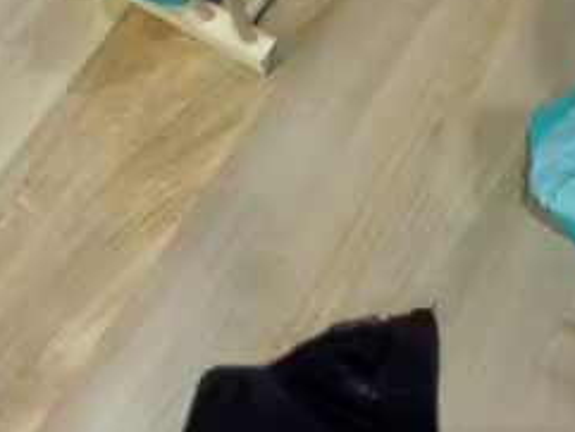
What's the camera's distance to the point at column 518, row 251 (inches)? Roughly is fine. Tell me briefly.
Answer:
Roughly 16 inches from the viewpoint.
What's the distance to the point at column 297, row 75 from the camera position (inches)? Roughly is fine. Tell me briefly.
Answer:
Close to 18 inches.
The point at column 125, row 313 — depth (inches)? Roughly is fine. Tell me briefly.
Answer:
Somewhere near 17 inches.
Tell me the distance from the camera to the point at column 280, row 282. Report lengths in inches. Roughly is fine. Tell me briefly.
Answer:
Depth: 17 inches.
